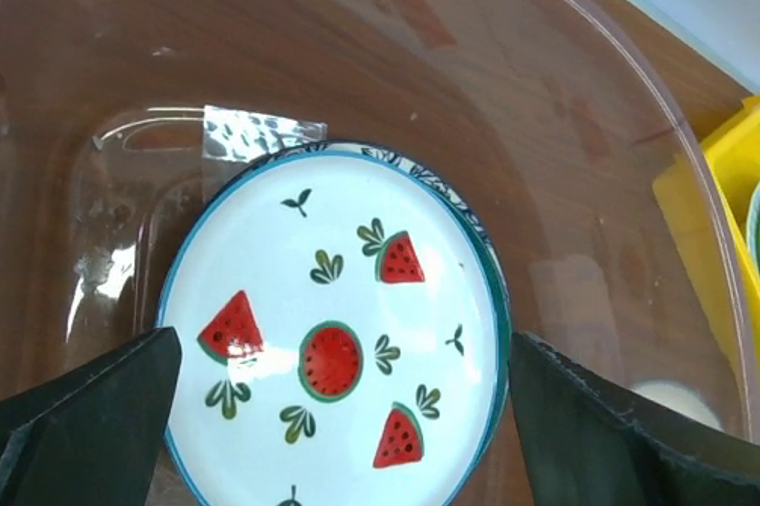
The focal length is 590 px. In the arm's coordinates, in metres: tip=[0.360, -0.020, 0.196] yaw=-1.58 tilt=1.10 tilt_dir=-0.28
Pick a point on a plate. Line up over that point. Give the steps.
Plate: pixel (331, 304)
Going straight down, the gripper lands at: (209, 352)
Offset right in the image ≈ 0.066 m
Offset up in the image ≈ 0.026 m
Image right, in the arm's axes = (cos(yaw), sin(yaw)) = (cos(-1.58), sin(-1.58)) = (-0.009, -1.000)
Image up, in the arm's axes = (-sin(yaw), cos(yaw)) = (1.000, -0.009)
Move = offset right × image right + offset up × image up = 0.066 × (-0.009, -1.000) + 0.026 × (1.000, -0.009) = (0.025, -0.066) m
Target = tip + move = (0.360, -0.020) + (0.025, -0.066) = (0.385, -0.086) m
Length of the move = √(0.025² + (-0.066)²) = 0.071 m
Lined up before moving (within 0.02 m)? 0.071 ≥ 0.02, so no
